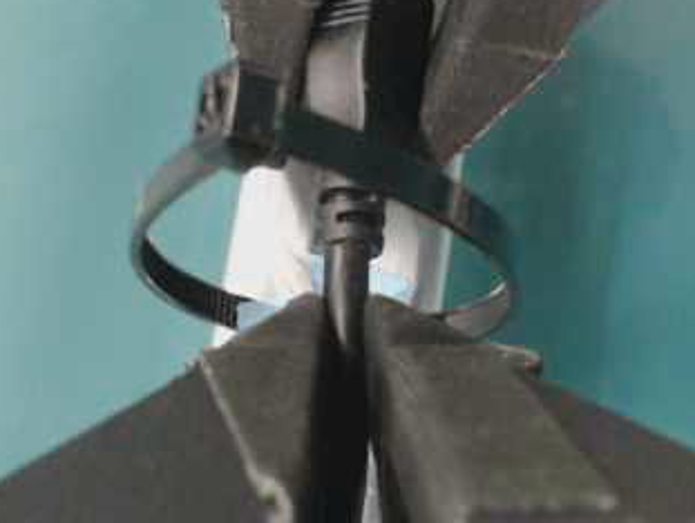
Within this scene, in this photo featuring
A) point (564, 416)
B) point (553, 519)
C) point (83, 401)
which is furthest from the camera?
point (83, 401)

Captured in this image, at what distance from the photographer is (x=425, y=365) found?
0.117 metres

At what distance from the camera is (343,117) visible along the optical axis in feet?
0.516

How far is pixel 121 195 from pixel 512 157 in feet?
0.203

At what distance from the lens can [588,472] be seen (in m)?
0.088

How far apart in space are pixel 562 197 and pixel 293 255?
5.8 cm

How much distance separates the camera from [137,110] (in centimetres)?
22.9

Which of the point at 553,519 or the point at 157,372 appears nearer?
the point at 553,519

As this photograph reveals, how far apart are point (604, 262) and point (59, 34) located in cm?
9.4

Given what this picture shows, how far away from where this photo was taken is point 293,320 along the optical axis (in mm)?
138

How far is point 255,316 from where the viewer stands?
18.4cm

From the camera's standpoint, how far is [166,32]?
0.234 meters

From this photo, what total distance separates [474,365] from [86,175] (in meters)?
0.122

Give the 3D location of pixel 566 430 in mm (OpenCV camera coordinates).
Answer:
(15, 11, 98)

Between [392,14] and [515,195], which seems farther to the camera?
[515,195]

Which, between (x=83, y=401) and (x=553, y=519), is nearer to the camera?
(x=553, y=519)

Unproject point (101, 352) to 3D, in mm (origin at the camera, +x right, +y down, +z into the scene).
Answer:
(-37, 13, 215)

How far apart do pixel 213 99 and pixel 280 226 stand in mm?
59

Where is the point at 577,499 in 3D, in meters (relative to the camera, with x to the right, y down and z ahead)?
(0.013, 0.014, 0.084)

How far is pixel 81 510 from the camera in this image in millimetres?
80

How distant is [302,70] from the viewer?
0.160 metres

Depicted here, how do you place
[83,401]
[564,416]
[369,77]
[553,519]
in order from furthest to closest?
[83,401], [369,77], [564,416], [553,519]

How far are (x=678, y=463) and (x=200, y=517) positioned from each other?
0.103 ft
